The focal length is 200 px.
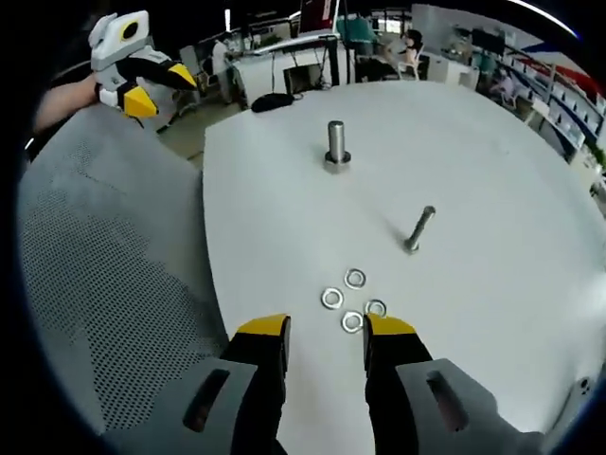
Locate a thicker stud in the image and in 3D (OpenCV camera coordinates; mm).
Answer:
(335, 146), at (22, -97, 227)

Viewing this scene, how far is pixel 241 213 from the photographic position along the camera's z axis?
0.228m

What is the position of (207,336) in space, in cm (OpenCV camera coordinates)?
(-10.4, 10.4, 14.8)

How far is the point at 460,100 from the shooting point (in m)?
0.455

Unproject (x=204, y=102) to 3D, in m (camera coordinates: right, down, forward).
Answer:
(-2.709, -2.988, 3.566)

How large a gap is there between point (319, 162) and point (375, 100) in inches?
11.93

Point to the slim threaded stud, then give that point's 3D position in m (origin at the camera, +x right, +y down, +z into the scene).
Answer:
(418,228), at (0.084, 0.001, 0.151)

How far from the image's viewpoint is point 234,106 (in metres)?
2.828

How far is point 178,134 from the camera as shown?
8.511 ft

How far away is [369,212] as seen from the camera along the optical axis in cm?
21.0

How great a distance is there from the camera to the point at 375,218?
0.672 feet

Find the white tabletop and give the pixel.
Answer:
[492, 190]

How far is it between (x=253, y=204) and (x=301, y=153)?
0.371ft

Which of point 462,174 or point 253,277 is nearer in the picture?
point 253,277

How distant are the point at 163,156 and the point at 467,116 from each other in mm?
704

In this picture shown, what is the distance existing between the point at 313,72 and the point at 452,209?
95.86 inches

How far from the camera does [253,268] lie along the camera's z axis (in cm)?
18.4

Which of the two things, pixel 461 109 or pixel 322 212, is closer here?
pixel 322 212

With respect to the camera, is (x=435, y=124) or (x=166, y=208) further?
(x=435, y=124)

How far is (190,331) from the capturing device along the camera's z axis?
5.75 inches
